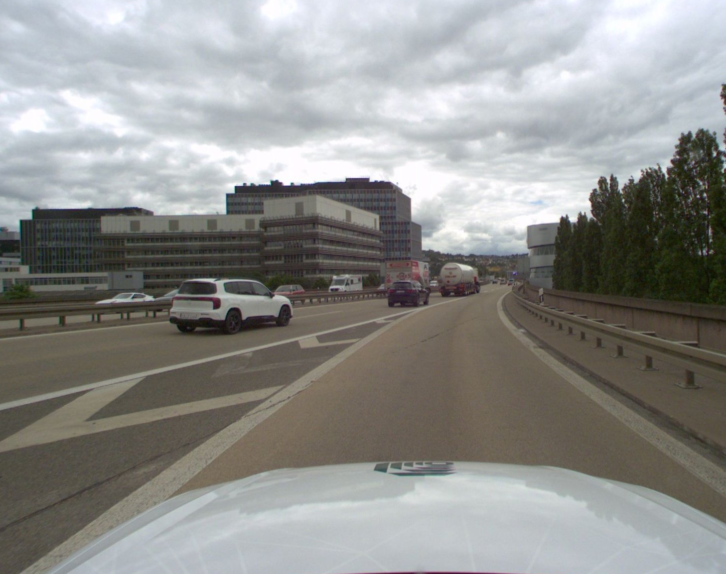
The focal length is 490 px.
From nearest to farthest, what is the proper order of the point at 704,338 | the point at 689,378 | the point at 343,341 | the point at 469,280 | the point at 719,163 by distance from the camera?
the point at 689,378 → the point at 704,338 → the point at 343,341 → the point at 719,163 → the point at 469,280

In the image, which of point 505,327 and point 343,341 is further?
point 505,327

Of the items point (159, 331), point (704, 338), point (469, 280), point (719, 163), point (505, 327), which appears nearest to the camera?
point (704, 338)

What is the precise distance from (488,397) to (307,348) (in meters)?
5.91

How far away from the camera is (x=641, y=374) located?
7.27 metres

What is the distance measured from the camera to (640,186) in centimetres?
4274

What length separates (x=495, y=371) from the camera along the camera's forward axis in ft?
27.5

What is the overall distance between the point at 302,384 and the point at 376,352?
3.42 metres

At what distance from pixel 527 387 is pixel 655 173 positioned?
45.2 metres

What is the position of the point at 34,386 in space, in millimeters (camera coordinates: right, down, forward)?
(-4801, 1461, 7727)

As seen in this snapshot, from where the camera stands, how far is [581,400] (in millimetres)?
6178

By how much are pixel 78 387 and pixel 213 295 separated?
6917 mm

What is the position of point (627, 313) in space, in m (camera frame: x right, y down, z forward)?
(6.24, 0.63, 10.90)

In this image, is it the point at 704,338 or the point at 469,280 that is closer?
the point at 704,338

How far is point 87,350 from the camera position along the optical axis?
38.4 feet

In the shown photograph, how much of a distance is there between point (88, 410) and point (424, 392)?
4222 mm

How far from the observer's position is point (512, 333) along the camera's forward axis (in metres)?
14.4

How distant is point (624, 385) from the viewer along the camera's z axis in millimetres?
6638

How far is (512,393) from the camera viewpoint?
6680 mm

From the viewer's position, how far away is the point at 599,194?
71.4 meters

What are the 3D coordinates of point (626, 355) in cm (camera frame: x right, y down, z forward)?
(504, 130, 885)

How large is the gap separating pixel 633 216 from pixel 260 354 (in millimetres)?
42991

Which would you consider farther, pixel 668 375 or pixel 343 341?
pixel 343 341
